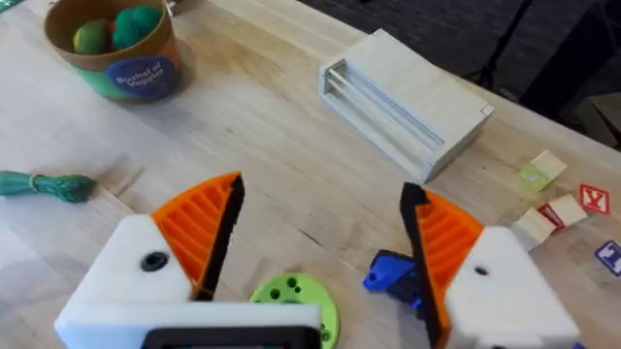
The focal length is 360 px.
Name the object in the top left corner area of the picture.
It is a round tub labelled "Bushel of Veggies" with green items inside.
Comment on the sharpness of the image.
The image is somewhat soft and blurry, though the main objects can still be made out.
Say the depth of the point at (390, 273). Report lengths in inches. A rough figure will do. Digits only.
13
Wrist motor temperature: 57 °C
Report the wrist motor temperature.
57 °C
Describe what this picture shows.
A gripper with two orange-ribbed fingers hovers over a light wooden table scattered with toys and small objects, including a round tub, a pale wooden box and a green disc with holes.
